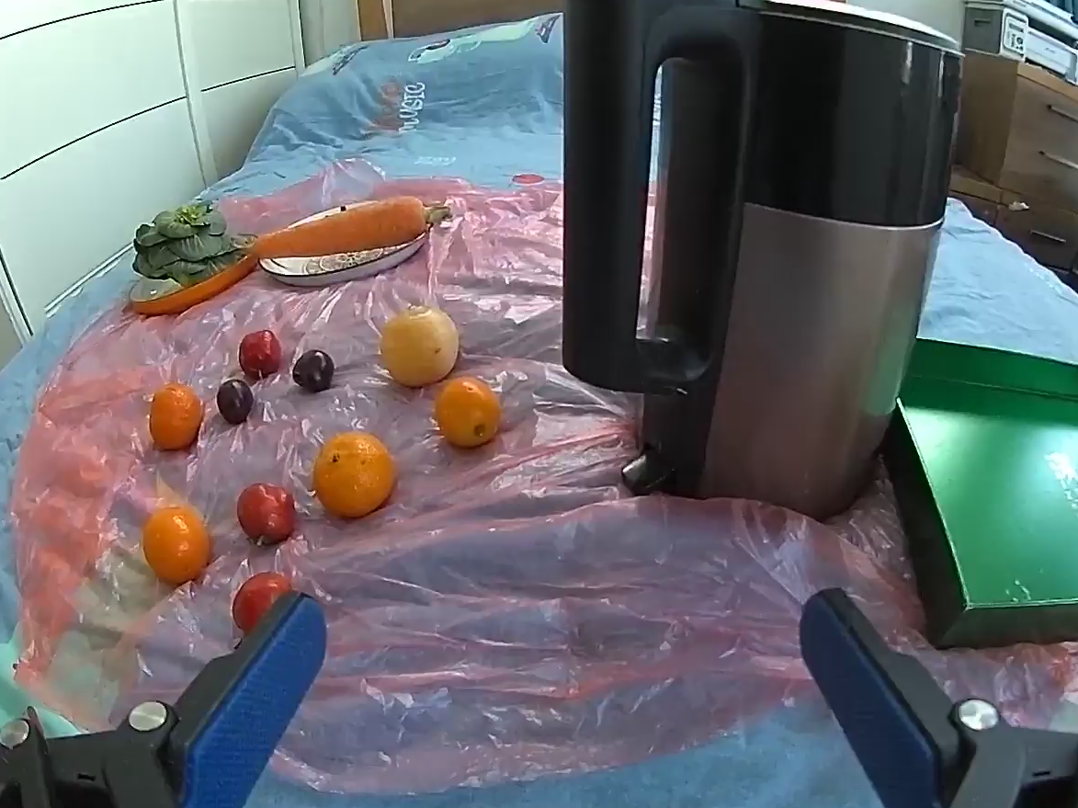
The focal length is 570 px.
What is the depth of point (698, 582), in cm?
22.7
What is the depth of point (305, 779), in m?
0.167
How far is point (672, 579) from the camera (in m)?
0.230
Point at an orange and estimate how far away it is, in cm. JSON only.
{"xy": [351, 470], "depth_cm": 27.1}
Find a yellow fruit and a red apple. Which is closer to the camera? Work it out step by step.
Yellow fruit: at (418, 341), depth ~ 34.1 cm
Red apple: at (265, 507), depth ~ 26.1 cm
Depths: 26.1 < 34.1
Answer: red apple
